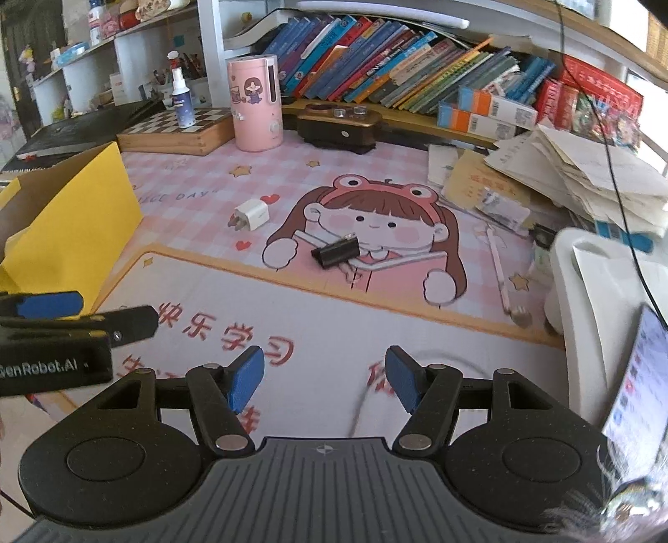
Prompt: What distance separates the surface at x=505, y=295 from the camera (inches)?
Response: 10.7 inches from the camera.

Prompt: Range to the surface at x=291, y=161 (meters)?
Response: That's 0.465 meters.

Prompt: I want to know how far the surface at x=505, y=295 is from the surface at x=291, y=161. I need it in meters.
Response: Estimated: 0.361 meters.

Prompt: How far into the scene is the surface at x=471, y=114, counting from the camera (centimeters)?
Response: 45.0 centimeters or so.

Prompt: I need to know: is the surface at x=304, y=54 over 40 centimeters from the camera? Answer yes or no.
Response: yes

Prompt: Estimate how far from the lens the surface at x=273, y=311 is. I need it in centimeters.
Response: It's roughly 26.9 centimeters from the lens.

